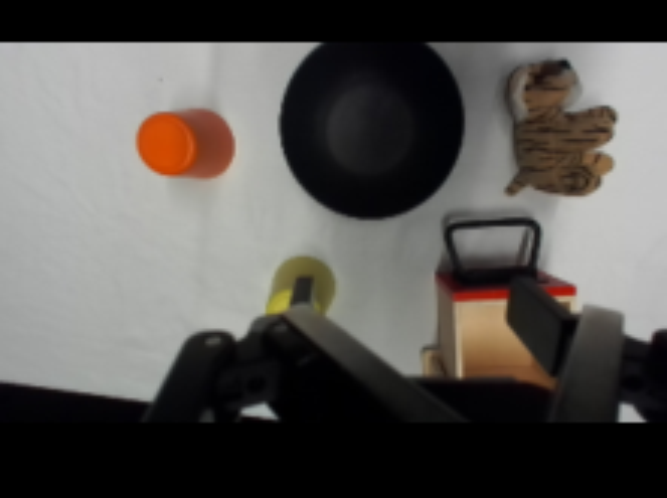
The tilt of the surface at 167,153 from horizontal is 1°.
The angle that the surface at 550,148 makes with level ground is 37°.
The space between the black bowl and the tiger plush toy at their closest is 2.3 inches.
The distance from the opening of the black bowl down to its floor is 2.1 inches.
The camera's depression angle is 75°.
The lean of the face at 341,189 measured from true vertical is 31°.
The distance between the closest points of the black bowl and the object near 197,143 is 2.7 inches.
